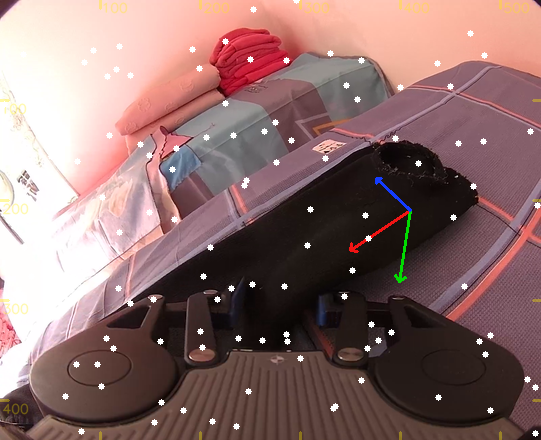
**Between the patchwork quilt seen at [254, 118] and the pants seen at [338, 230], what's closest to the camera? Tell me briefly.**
Should be the pants.

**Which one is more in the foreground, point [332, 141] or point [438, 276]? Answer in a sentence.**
Point [438, 276] is in front.

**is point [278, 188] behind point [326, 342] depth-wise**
yes

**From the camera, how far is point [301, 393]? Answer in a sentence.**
I'd estimate 4.5 cm.

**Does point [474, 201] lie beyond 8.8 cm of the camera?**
yes

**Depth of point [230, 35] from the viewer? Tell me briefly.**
91.6 cm.

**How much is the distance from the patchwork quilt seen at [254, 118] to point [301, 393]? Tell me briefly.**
Roughly 69.6 cm in a straight line.

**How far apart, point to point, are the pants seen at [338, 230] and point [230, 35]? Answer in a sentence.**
That's roughly 118.4 cm.

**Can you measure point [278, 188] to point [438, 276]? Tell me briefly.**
Looks like 16.7 cm.

